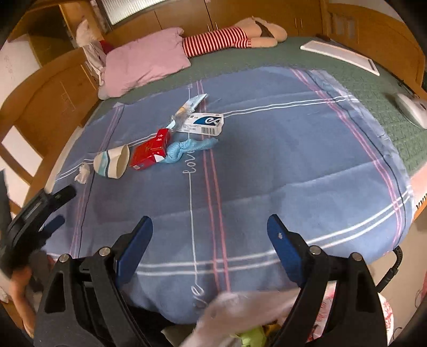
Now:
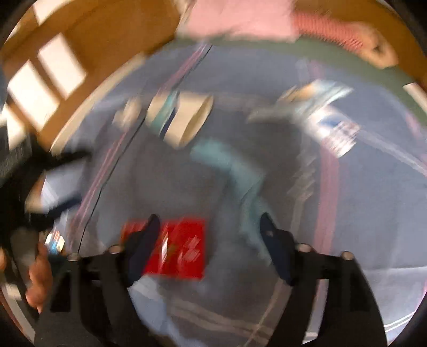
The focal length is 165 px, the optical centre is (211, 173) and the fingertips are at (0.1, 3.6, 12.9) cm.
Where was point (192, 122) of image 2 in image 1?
[121, 160]
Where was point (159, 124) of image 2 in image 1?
[102, 170]
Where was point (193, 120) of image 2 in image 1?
[120, 159]
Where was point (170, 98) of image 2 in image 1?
[104, 154]
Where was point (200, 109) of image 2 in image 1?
[123, 151]
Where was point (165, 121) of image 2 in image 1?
[105, 167]
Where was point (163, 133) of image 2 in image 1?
[106, 174]
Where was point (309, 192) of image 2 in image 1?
[196, 167]
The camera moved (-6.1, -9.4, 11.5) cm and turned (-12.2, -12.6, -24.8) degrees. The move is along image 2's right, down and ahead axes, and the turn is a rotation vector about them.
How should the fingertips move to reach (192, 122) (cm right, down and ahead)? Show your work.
Same point in image 1: (121, 160)
Lens distortion: too large to triangulate
Depth: about 23.6 cm
Right of the camera: about -2.8 cm
Down from the camera: about -7.6 cm
Offset = (right, down, depth) - fingertips = (-2.8, -7.6, 23.6) - (0.1, 3.6, 12.9) = (-2.9, -11.2, 10.7) cm
Would the fingertips close on that exact spot? no
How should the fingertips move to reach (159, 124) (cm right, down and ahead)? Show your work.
Same point in image 1: (102, 170)
Lens distortion: too large to triangulate
Depth: about 24.1 cm
Right of the camera: about -8.2 cm
Down from the camera: about -7.6 cm
Offset = (right, down, depth) - fingertips = (-8.2, -7.6, 24.1) - (0.1, 3.6, 12.9) = (-8.3, -11.2, 11.2) cm
Would the fingertips close on that exact spot? no
